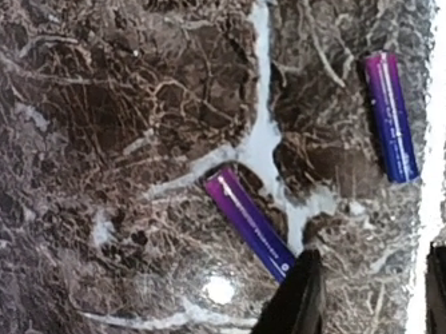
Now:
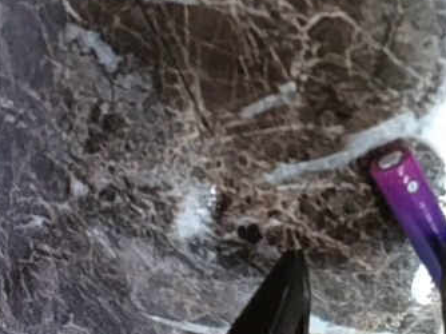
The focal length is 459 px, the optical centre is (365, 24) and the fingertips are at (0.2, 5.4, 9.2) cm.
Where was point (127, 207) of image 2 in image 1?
[60, 225]
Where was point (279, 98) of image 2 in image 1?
[144, 140]
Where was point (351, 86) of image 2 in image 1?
[187, 128]
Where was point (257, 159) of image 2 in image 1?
[136, 183]
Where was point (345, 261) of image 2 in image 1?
[206, 257]
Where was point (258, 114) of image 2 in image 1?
[133, 151]
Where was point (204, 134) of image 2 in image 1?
[103, 168]
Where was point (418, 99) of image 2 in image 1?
[232, 133]
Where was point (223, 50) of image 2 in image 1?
[108, 111]
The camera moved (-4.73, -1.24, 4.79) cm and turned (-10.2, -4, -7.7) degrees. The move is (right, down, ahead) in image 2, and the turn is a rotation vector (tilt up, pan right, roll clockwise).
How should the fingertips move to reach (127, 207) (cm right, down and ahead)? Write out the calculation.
Match in image 1: (60, 225)
Lens distortion: too large to triangulate
Depth ≈ 9.7 cm
Right of the camera ≈ -5.9 cm
Down from the camera ≈ 4.5 cm
Offset = (right, down, depth) - fingertips = (-5.9, 4.5, 9.7) - (0.2, 5.4, 9.2) = (-6.1, -0.9, 0.5) cm
Between the fingers? no
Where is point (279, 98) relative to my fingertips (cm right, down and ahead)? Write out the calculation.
Match in image 1: (144, 140)
Lens distortion: too large to triangulate
Depth ≈ 9.7 cm
Right of the camera = (x - centre x) * depth / focal length = (279 - 365) * 9.7 / 459 = -1.8 cm
Down from the camera = (y - centre y) * depth / focal length = (98 - 24) * 9.7 / 459 = 1.6 cm
Offset = (right, down, depth) - fingertips = (-1.8, 1.6, 9.7) - (0.2, 5.4, 9.2) = (-2.0, -3.8, 0.5) cm
Between the fingers? no
